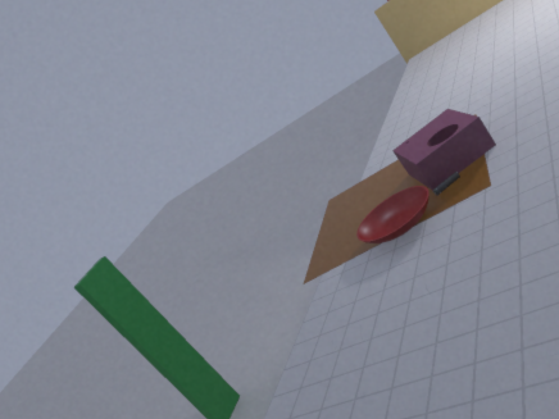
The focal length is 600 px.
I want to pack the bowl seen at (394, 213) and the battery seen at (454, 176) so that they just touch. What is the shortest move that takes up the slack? About 0.6 inches
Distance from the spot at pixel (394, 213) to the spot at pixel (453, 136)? About 5.6 inches
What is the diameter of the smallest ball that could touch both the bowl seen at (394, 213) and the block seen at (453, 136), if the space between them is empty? About 0.7 inches
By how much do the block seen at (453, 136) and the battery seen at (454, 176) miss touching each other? About 0.4 inches
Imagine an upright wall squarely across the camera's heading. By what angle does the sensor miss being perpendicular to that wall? About 75°
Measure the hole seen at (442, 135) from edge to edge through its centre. About 2.1 inches
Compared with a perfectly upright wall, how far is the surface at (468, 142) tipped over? About 0°
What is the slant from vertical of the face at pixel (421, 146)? About 89°
